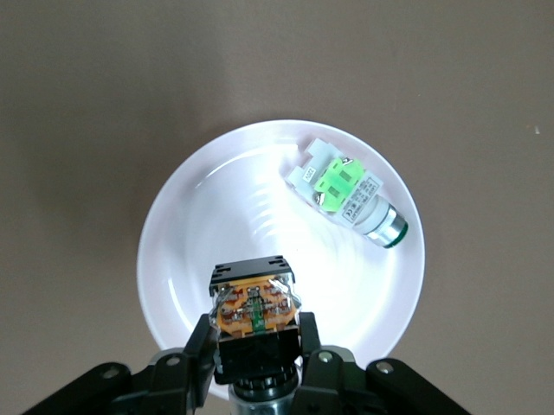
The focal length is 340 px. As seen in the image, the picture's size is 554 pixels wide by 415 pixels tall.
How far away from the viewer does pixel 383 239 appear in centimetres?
20.8

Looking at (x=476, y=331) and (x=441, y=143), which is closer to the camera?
(x=441, y=143)

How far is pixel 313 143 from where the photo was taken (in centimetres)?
20.2

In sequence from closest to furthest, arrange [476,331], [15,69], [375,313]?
[15,69] → [375,313] → [476,331]

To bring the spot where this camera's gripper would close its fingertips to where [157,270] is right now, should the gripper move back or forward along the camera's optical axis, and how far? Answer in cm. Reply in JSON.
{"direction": "forward", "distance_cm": 3.7}

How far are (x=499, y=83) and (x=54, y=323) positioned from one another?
1.128ft

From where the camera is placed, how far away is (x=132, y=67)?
0.20 metres

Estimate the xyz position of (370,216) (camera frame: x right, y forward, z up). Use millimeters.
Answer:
(56, 203, -5)

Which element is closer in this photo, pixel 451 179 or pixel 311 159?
pixel 311 159

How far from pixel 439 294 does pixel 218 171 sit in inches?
7.33

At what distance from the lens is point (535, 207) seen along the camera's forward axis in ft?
0.85

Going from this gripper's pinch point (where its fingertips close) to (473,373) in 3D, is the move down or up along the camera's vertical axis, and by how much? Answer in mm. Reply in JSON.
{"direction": "down", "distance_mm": 72}

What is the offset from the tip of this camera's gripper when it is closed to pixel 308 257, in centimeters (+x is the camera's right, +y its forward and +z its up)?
(3.0, 6.0, 2.7)

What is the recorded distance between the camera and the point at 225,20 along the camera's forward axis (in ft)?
0.67

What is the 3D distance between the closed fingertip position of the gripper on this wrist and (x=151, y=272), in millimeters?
77

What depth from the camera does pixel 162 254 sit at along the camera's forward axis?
0.20 m

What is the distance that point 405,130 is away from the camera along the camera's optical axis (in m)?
0.23

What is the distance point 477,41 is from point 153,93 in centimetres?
22.7

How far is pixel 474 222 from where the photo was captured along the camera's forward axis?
251 mm

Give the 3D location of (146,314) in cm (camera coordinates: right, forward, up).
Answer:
(-7.9, 19.8, -6.3)

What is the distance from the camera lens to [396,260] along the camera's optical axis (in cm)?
23.1

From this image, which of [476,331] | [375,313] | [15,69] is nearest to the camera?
[15,69]

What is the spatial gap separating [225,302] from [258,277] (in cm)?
1.7

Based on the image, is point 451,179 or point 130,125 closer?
point 130,125

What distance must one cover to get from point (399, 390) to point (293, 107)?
0.563 feet

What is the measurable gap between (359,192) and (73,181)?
0.559 feet

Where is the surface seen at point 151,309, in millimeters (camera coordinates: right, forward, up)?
(-77, 200, -61)
